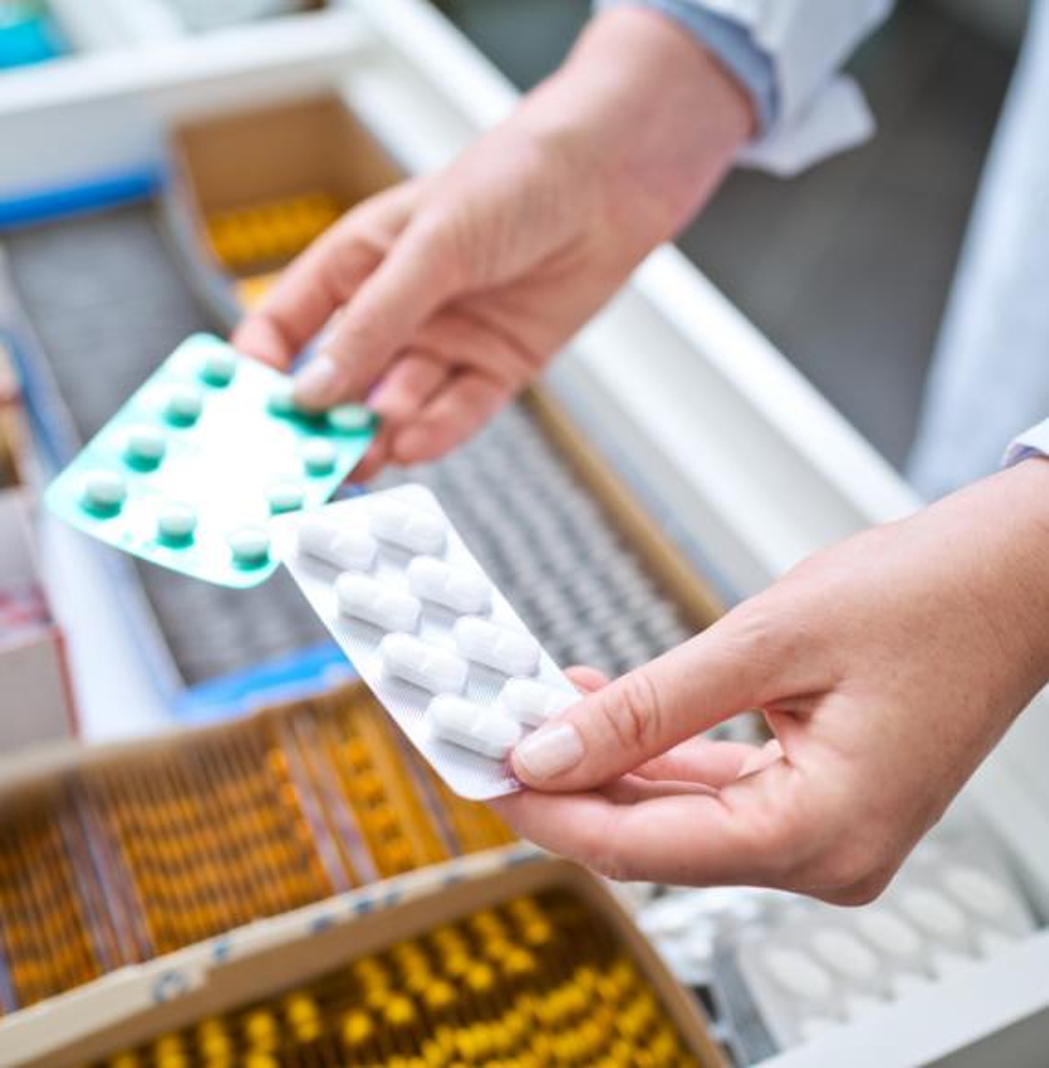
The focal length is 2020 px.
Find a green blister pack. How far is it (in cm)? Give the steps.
Position in the image: (210, 466)
Opposite edges: (56, 510), (372, 415)
Apparent size = √((372 − 56)² + (510 − 415)²) = 330 px
Physical size ≈ 8.1 cm
Depth = focal length × physical size ÷ apparent size = 2020 × 8.1 ÷ 330 = 49.6 cm
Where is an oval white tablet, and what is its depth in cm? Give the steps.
Position in the image: (473, 726)
Opposite edges: (427, 709), (516, 742)
Apparent size = √((516 − 427)² + (742 − 709)²) = 95 px
Physical size ≈ 2.0 cm
Depth = focal length × physical size ÷ apparent size = 2020 × 2.0 ÷ 95 = 42.5 cm
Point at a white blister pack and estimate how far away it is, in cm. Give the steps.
Position in the image: (426, 632)
Opposite edges: (330, 507), (518, 787)
Apparent size = √((518 − 330)² + (787 − 507)²) = 337 px
Physical size ≈ 7.4 cm
Depth = focal length × physical size ÷ apparent size = 2020 × 7.4 ÷ 337 = 44.4 cm
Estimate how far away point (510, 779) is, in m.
0.429
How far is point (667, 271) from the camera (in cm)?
64.2
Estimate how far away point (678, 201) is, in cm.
61.8
